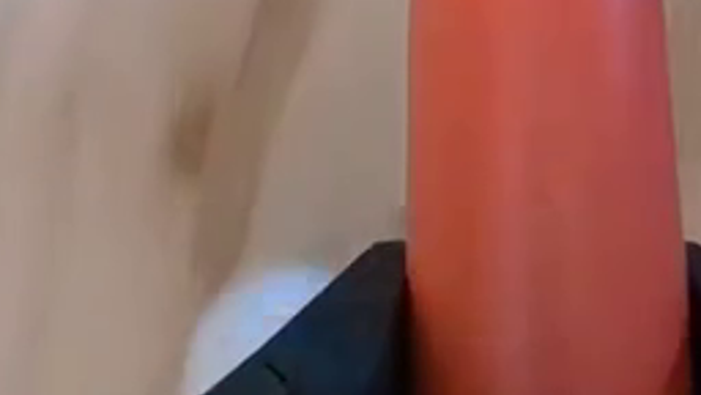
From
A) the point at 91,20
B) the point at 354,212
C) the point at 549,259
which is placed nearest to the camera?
the point at 549,259

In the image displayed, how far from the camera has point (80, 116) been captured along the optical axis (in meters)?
0.198

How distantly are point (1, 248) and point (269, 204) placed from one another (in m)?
0.058

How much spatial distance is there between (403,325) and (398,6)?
129mm

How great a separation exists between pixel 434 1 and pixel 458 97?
0.012m

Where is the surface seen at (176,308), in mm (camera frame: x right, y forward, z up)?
(-39, 213, -25)

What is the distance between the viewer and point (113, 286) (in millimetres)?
208

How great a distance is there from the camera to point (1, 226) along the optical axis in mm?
200

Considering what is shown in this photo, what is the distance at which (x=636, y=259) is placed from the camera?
83 mm

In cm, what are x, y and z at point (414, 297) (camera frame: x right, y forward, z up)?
(0.7, 9.1, -1.0)

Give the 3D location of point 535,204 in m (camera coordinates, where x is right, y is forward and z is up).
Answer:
(0.018, 0.084, -0.001)

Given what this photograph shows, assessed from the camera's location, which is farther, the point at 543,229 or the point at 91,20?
the point at 91,20

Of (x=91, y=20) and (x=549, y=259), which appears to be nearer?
(x=549, y=259)

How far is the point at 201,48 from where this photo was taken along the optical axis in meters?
0.199

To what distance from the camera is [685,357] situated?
0.084m

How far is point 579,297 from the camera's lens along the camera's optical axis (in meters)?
0.081

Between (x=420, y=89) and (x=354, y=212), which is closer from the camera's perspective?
(x=420, y=89)

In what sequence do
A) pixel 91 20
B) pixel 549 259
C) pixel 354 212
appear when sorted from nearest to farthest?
1. pixel 549 259
2. pixel 91 20
3. pixel 354 212

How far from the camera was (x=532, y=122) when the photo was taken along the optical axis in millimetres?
85

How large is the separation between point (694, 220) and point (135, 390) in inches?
5.95

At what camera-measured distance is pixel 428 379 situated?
87 millimetres
